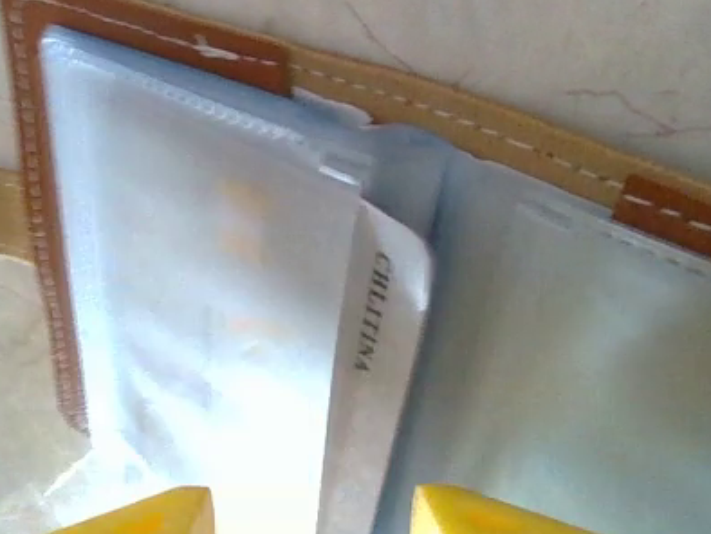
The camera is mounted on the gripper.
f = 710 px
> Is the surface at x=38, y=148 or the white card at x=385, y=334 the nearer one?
the white card at x=385, y=334
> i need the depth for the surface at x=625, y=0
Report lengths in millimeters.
I'd estimate 71 mm.
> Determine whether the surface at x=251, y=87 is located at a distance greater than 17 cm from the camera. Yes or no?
No.
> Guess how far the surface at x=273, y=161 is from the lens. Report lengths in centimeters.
It's about 9.0 cm away.
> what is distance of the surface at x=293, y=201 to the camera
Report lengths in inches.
The surface at x=293, y=201 sits about 3.6 in away.
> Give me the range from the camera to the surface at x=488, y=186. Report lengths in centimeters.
Around 8.4 cm.
